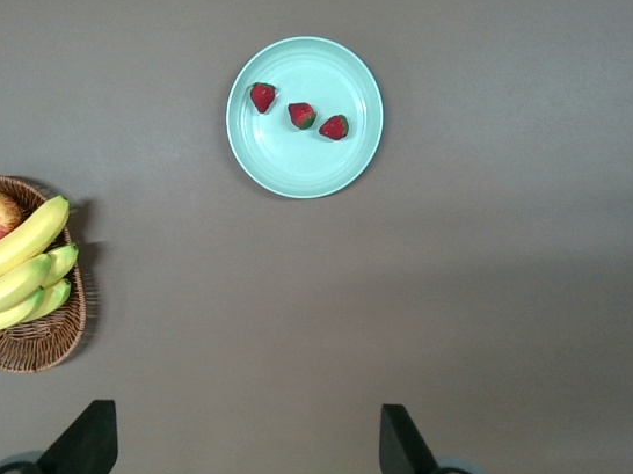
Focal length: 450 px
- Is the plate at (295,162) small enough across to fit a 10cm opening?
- nope
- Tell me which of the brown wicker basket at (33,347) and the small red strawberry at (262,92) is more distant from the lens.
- the brown wicker basket
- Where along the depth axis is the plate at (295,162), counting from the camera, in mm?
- 597mm
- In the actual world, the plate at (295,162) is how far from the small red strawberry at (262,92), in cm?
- 9.9cm
